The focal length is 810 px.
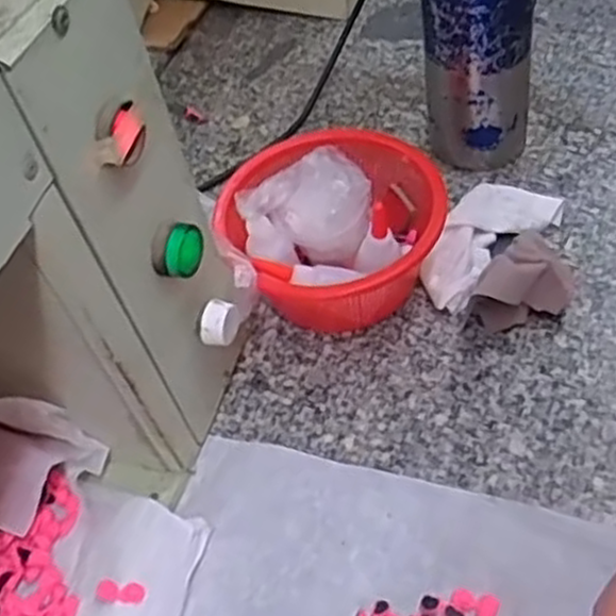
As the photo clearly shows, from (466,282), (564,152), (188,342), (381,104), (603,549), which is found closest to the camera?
(603,549)

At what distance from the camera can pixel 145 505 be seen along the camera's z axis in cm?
47.2

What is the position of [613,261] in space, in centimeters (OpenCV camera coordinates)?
(21.5, -3.2, 55.1)

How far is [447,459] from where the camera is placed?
0.483 m

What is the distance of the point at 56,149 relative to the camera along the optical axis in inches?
12.87

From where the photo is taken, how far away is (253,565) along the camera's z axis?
463 mm

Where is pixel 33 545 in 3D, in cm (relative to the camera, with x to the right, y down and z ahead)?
(-14.5, 12.5, 46.4)

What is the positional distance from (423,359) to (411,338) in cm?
1.9

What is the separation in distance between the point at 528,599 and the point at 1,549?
0.918 feet

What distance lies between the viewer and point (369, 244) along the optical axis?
0.520 m

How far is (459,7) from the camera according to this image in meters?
0.514

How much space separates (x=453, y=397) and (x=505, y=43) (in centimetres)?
24.4

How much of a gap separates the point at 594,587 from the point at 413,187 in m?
0.275

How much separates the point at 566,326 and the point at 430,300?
0.093 meters

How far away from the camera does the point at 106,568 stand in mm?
456

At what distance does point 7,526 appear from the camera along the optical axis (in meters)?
0.461

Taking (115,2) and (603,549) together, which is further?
(603,549)

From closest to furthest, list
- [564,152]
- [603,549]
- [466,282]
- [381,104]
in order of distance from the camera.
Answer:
[603,549] → [466,282] → [564,152] → [381,104]

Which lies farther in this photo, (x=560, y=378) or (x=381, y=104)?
(x=381, y=104)

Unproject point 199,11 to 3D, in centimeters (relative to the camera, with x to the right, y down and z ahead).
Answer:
(-11.1, -30.5, 82.5)

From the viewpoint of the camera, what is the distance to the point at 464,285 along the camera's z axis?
0.537m

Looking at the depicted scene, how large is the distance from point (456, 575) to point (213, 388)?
0.183 m
